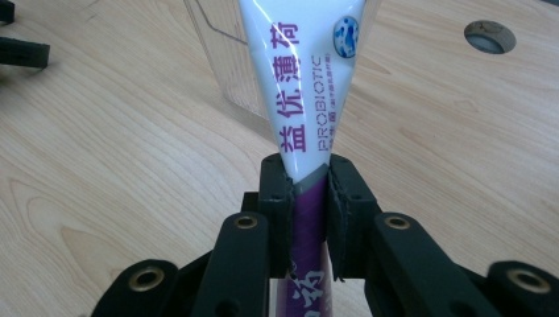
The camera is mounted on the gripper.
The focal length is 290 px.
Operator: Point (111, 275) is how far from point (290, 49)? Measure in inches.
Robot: 8.3 inches
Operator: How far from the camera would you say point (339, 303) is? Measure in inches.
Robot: 7.6 inches
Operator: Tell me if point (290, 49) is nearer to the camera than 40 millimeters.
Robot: no
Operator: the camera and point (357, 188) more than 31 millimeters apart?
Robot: yes
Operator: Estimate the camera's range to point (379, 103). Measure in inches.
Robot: 10.4 inches
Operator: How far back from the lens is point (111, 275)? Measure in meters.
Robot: 0.203 meters
